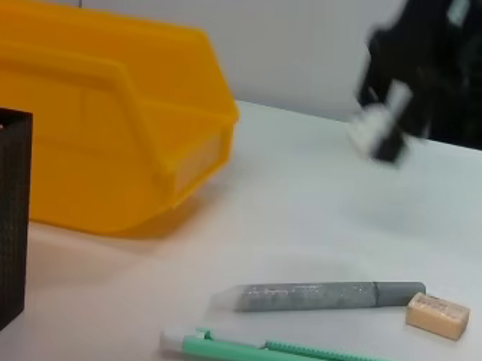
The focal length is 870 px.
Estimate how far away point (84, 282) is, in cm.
50.2
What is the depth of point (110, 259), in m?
0.534
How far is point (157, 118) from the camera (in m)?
0.648
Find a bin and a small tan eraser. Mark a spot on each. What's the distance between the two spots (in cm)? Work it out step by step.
Bin: at (127, 97), depth: about 52.0 cm
Small tan eraser: at (435, 315), depth: about 49.4 cm
Gap in the image plane: about 21.7 cm
Depth gap = 52.0 - 49.4 = 2.6 cm
Distance = sqrt(gap in the image plane^2 + depth gap^2) = sqrt(21.7^2 + 2.6^2) = 21.9 cm
